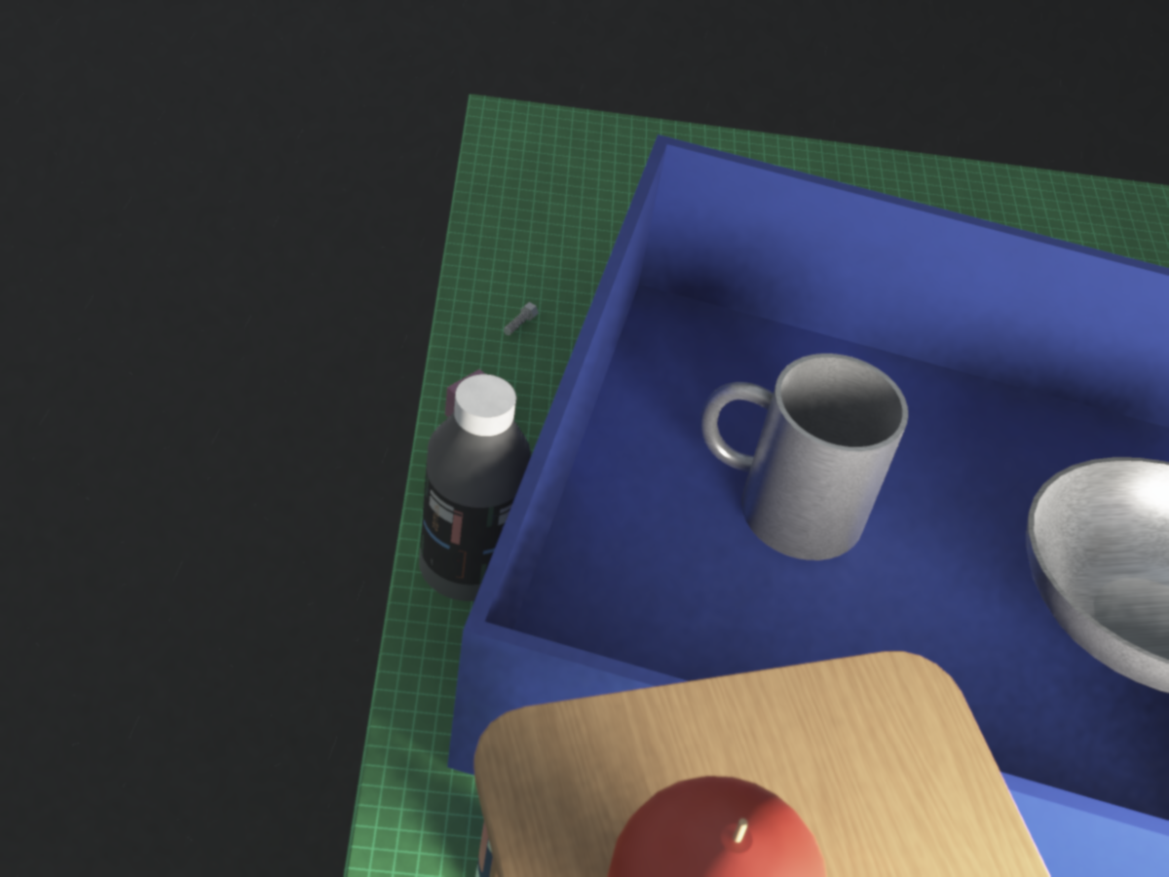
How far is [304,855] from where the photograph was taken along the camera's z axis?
163.2 centimetres

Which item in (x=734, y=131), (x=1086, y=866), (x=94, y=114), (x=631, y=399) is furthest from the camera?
(x=94, y=114)

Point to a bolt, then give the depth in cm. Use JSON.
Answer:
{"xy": [521, 318], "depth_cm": 100.5}

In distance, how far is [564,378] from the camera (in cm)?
81.2

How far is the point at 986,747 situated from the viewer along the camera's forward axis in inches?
23.44

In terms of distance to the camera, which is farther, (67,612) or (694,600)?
(67,612)

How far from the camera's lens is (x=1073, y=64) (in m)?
2.879

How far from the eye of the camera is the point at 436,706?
80.8 cm

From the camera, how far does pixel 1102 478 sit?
34.51 inches

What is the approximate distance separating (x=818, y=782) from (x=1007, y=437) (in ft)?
1.556

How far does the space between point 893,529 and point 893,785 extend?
363mm

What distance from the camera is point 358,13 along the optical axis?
8.852 feet

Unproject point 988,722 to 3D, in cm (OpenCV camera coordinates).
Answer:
(22.0, 15.4, 84.1)

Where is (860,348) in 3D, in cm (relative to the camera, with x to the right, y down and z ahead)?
(18.4, -6.0, 103.2)

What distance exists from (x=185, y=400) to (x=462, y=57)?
0.909 meters

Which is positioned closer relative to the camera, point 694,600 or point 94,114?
point 694,600

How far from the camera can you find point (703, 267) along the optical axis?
3.356 feet

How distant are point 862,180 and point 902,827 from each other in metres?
0.691
